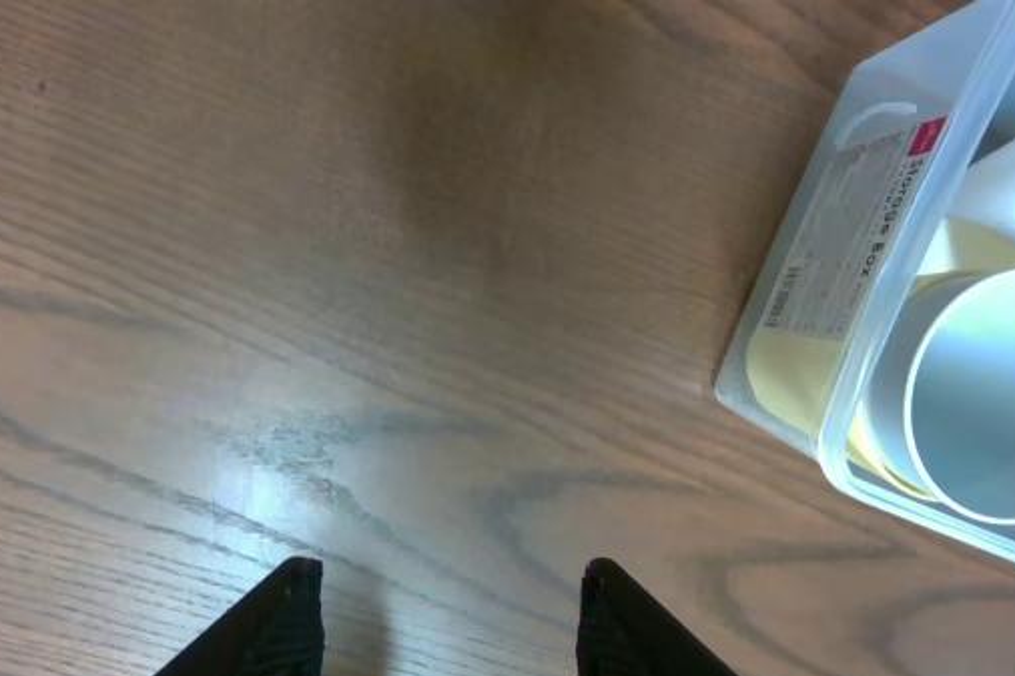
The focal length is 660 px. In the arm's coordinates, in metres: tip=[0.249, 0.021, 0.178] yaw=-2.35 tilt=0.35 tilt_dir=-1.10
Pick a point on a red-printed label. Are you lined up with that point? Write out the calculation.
Red-printed label: at (927, 133)
Going straight down, the gripper lands at: (386, 390)
Error right in the picture ≈ 0.168 m
Error up in the picture ≈ 0.094 m
Picture right, in the arm's axes = (cos(yaw), sin(yaw)) = (cos(-2.35), sin(-2.35)) = (-0.703, -0.711)
Picture up, in the arm's axes = (-sin(yaw), cos(yaw)) = (0.711, -0.703)
Move = error right · picture right + error up · picture up = 0.168 · (-0.703, -0.711) + 0.094 · (0.711, -0.703) = (-0.051, -0.186) m
Target = tip + move = (0.249, 0.021) + (-0.051, -0.186) = (0.198, -0.165) m
Length of the move = √((-0.051)² + (-0.186)²) = 0.193 m
Lined up (within 0.02 m)? 0.193 ≥ 0.02, so no
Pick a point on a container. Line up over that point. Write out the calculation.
Container: at (971, 81)
Going straight down, the gripper lands at: (386, 390)
Error right in the picture ≈ 0.171 m
Error up in the picture ≈ 0.107 m
Picture right, in the arm's axes = (cos(yaw), sin(yaw)) = (cos(-2.35), sin(-2.35)) = (-0.703, -0.711)
Picture up, in the arm's axes = (-sin(yaw), cos(yaw)) = (0.711, -0.703)
Move = error right · picture right + error up · picture up = 0.171 · (-0.703, -0.711) + 0.107 · (0.711, -0.703) = (-0.044, -0.197) m
Target = tip + move = (0.249, 0.021) + (-0.044, -0.197) = (0.205, -0.176) m
Length of the move = √((-0.044)² + (-0.197)²) = 0.202 m
Already lined up (within 0.02 m)? 0.202 ≥ 0.02, so no
